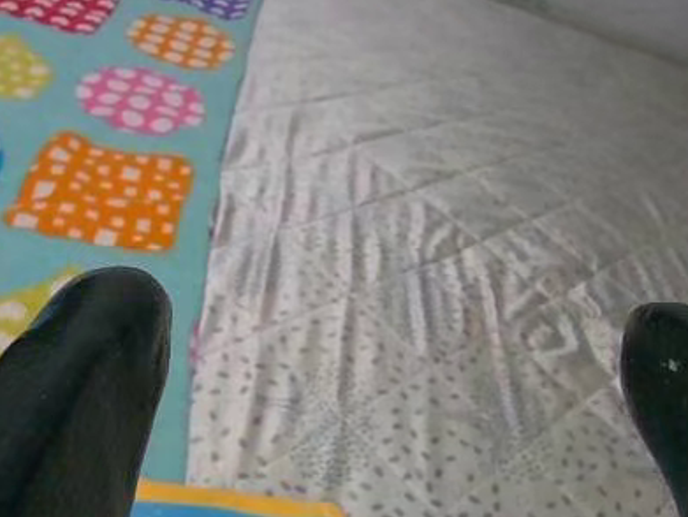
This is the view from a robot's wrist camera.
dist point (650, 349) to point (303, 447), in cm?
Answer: The distance is about 39.8 cm.
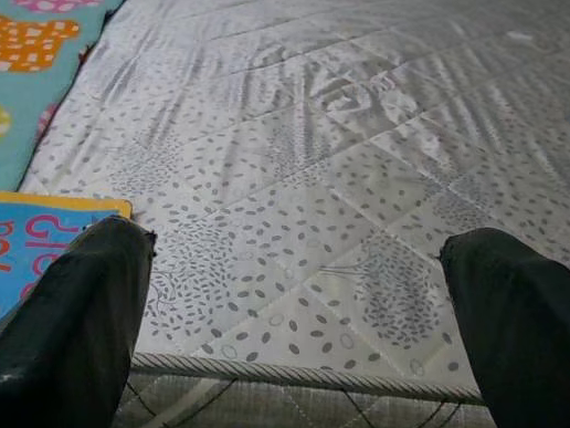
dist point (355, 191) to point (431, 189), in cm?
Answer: The distance is about 7.5 cm.
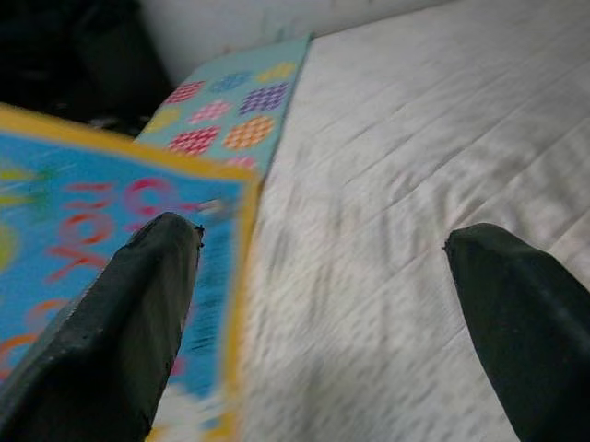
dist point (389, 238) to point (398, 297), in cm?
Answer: The distance is about 9.1 cm.
